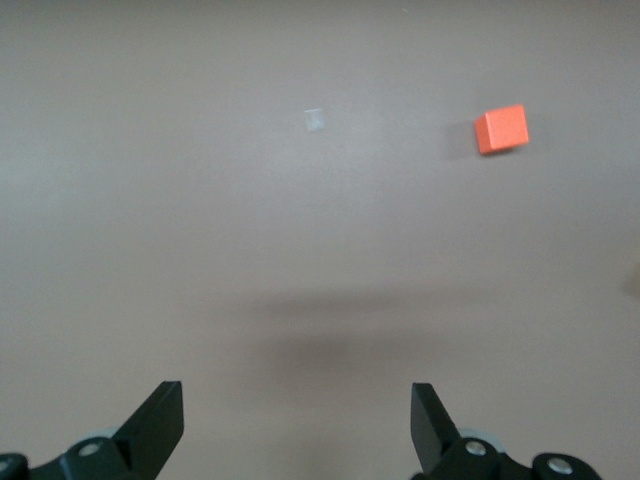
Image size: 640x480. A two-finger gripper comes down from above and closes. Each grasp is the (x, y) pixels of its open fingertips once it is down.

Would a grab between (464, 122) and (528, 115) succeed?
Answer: Yes

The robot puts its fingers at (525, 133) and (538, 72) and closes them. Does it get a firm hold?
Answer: No

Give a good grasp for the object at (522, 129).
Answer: [[467, 140], [530, 120]]

